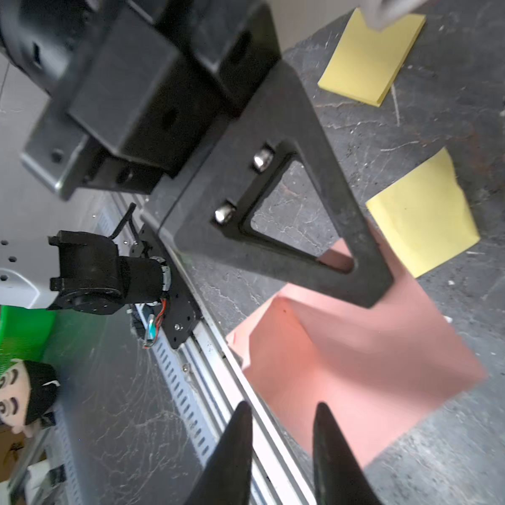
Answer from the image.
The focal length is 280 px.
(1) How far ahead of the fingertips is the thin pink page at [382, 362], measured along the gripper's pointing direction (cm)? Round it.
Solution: 2 cm
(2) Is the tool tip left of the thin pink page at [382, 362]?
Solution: Yep
